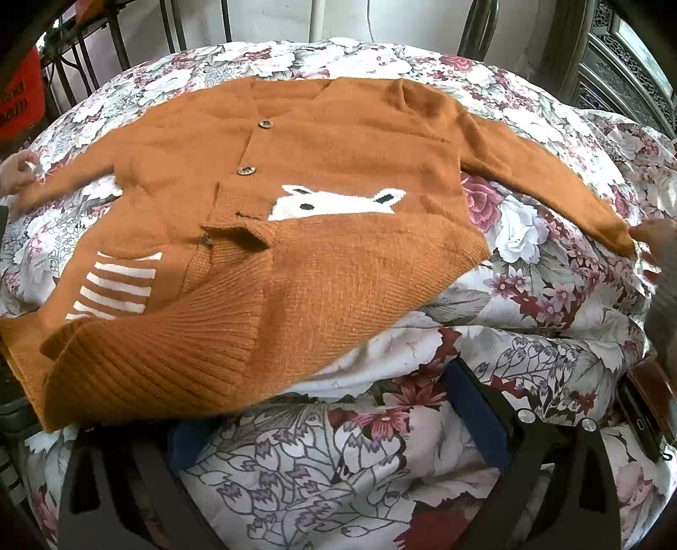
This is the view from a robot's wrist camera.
What's the 3D distance point (x=282, y=339) to point (x=332, y=185)? Tell me briefly.
Answer: Point (x=282, y=339) and point (x=332, y=185) sit about 10.8 cm from each other.
What's nearer the camera in this picture, the small orange knit cardigan near (x=339, y=140) or point (x=383, y=480)? Answer in a sentence.
Answer: Between the small orange knit cardigan near (x=339, y=140) and point (x=383, y=480), the one more in the foreground is point (x=383, y=480).
How far is the floral cloth near (x=529, y=322) from where the picture was taken? Answer in a sentence.
Answer: The camera is separated from the floral cloth near (x=529, y=322) by 11.2 cm.
